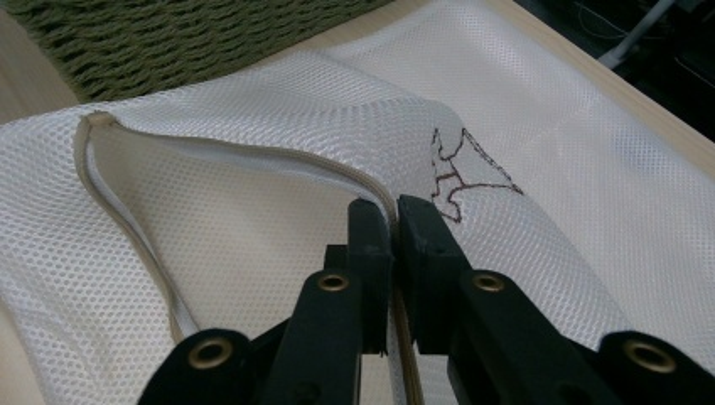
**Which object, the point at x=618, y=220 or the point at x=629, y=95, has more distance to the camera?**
The point at x=629, y=95

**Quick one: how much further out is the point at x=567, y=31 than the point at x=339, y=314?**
130.6 centimeters

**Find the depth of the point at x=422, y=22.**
36.7 centimeters

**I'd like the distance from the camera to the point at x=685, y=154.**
33.9 centimeters

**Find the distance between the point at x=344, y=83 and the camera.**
26.9 centimeters

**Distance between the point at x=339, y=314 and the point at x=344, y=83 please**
23.2 centimeters

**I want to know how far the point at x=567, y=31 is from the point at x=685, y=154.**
128.7 centimeters

